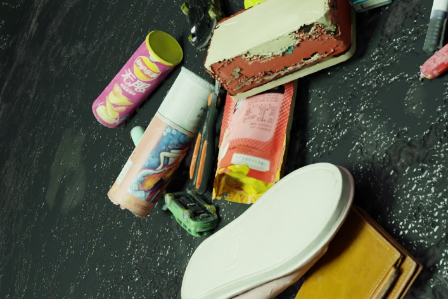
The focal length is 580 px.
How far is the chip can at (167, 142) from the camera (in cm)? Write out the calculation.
Edge pixels: (202, 78), (126, 209)
Physical size across the line of sight ~ 21.9 cm
Size in pixels = sqrt((202 - 126)**2 + (209 - 78)**2) = 151 px
Depth = focal length * physical size / size in pixels = 580 * 21.9 / 151 = 84.1 cm
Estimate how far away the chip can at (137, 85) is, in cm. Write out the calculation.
Edge pixels: (172, 37), (102, 124)
Physical size across the line of sight ~ 20.3 cm
Size in pixels = sqrt((172 - 102)**2 + (124 - 37)**2) = 112 px
Depth = focal length * physical size / size in pixels = 580 * 20.3 / 112 = 105.1 cm
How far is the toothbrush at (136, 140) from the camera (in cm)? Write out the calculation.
Edge pixels: (143, 127), (142, 198)
Physical size across the line of sight ~ 11.4 cm
Size in pixels = sqrt((143 - 142)**2 + (198 - 127)**2) = 71 px
Depth = focal length * physical size / size in pixels = 580 * 11.4 / 71 = 93.1 cm
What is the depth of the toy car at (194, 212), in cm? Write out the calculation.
Edge pixels: (167, 193), (211, 231)
Physical size across the line of sight ~ 7.7 cm
Size in pixels = sqrt((211 - 167)**2 + (231 - 193)**2) = 58 px
Depth = focal length * physical size / size in pixels = 580 * 7.7 / 58 = 77.0 cm
